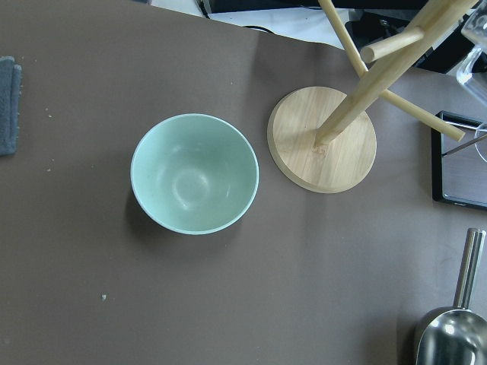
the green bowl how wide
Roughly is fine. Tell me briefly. Something like 133 mm.
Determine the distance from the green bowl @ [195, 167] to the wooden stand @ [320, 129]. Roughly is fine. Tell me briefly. Close to 164 mm.
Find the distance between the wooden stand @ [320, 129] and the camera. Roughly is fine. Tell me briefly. About 443 mm.
